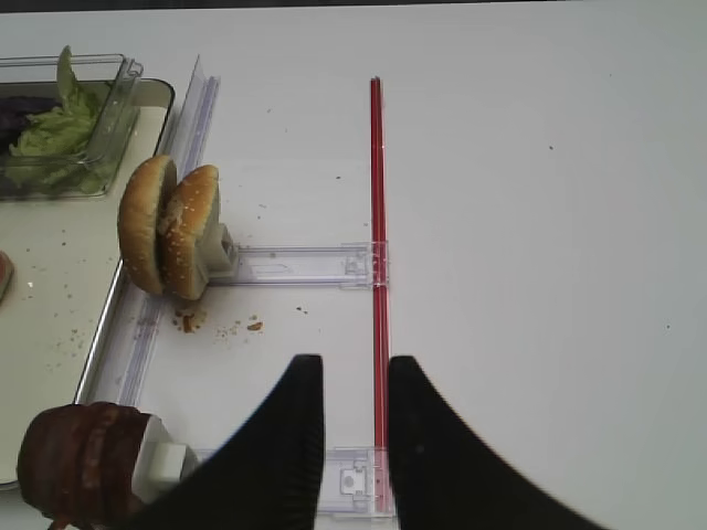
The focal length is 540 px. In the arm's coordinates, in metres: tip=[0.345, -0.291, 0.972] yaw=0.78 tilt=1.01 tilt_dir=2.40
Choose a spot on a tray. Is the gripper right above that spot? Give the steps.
Tray: at (60, 243)
Where the gripper would land: (381, 525)
Gap right in the picture ≈ -0.239 m
Gap up in the picture ≈ 0.192 m
Picture right, in the arm's axes = (cos(yaw), sin(yaw)) = (cos(0.78), sin(0.78)) = (0.711, 0.703)
Picture up, in the arm's axes = (-sin(yaw), cos(yaw)) = (-0.703, 0.711)
Move = gap right × picture right + gap up × picture up = -0.239 × (0.711, 0.703) + 0.192 × (-0.703, 0.711) = (-0.305, -0.032) m
New position = tip + move = (0.345, -0.291) + (-0.305, -0.032) = (0.040, -0.323) m
Distance to move = √((-0.305)² + (-0.032)²) = 0.307 m
Lined up (within 0.02 m)? 0.307 ≥ 0.02, so no
